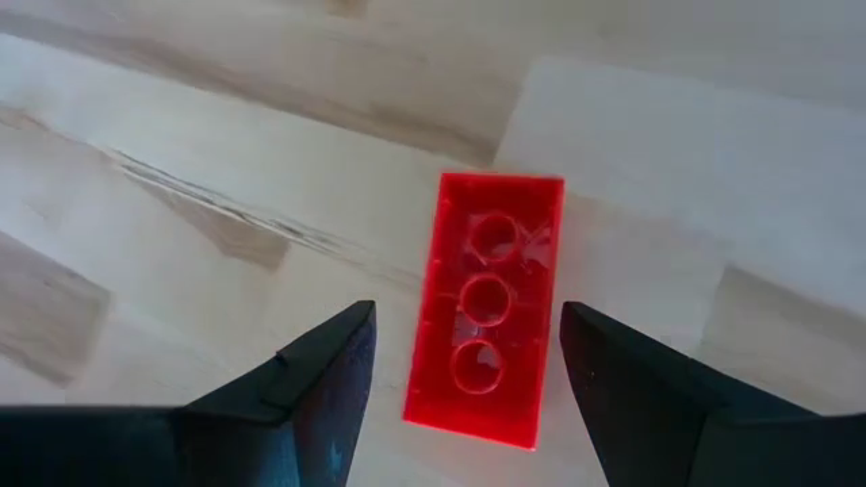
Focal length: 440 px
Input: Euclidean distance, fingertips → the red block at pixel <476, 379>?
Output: 14 mm
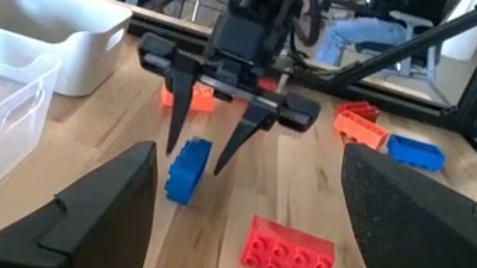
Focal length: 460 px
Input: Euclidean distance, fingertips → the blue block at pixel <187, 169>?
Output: 267 mm
